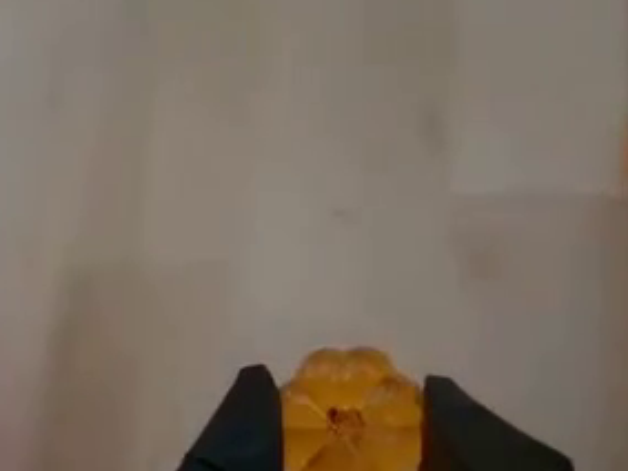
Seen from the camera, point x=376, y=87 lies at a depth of 186mm.
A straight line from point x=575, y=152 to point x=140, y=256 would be 108mm long.
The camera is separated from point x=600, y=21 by 181mm.
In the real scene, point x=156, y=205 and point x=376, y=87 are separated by 63mm, point to point.
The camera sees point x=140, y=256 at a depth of 180mm.
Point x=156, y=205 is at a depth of 185mm.
